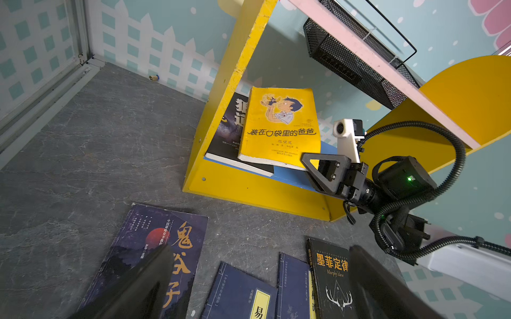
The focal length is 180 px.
**If a vertical line through the gripper splits the frame and I delete the piece holding the top book seen at column 281, row 130, is it the left or right piece that gets deleted?**
right

**If you push the top book seen at column 281, row 130 sideways from its right side, as seen from the camera, does it move away from the gripper or toward the gripper?**
toward the gripper

